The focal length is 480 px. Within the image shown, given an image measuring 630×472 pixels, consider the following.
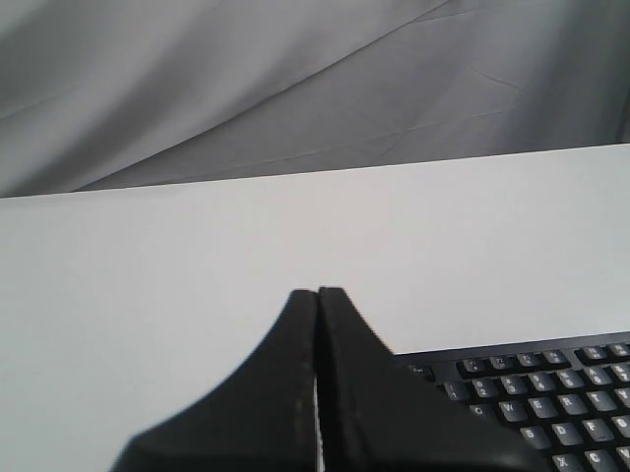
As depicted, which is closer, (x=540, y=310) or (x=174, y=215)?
(x=540, y=310)

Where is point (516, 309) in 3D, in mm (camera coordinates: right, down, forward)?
(168, 79, 403)

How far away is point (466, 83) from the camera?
1.06 m

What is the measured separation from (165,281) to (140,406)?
0.455 feet

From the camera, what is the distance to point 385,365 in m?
0.08

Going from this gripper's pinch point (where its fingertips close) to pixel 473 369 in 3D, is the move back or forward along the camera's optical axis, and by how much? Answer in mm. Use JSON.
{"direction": "forward", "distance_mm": 204}

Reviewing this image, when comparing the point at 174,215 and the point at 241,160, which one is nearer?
the point at 174,215

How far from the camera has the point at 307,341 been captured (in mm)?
89

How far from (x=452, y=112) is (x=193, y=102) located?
56.2 centimetres

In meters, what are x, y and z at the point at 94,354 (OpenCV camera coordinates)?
(-0.171, 0.110, 0.382)

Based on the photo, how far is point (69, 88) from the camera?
2.893ft

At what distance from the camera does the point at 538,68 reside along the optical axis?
3.437 ft

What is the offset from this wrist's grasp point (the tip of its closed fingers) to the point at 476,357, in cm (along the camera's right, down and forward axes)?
(11.0, 6.6, 21.3)

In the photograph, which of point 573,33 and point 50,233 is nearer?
point 50,233

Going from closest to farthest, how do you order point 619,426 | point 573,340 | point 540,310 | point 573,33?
1. point 619,426
2. point 573,340
3. point 540,310
4. point 573,33

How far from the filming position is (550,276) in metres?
0.44

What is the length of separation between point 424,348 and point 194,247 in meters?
0.26

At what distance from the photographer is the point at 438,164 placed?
624 millimetres

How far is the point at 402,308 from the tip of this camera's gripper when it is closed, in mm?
303

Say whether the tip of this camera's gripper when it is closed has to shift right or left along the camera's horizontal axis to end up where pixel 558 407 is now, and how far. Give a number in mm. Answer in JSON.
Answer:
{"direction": "right", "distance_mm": 149}

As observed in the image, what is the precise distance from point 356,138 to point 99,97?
1.716 feet

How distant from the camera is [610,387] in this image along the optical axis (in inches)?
12.22

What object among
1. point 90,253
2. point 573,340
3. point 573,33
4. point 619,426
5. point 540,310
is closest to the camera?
point 619,426

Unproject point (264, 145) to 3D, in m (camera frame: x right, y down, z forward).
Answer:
(-0.105, -0.149, 1.040)

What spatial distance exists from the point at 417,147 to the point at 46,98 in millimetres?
761

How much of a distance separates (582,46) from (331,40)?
1.762 feet

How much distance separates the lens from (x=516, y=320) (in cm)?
39.2
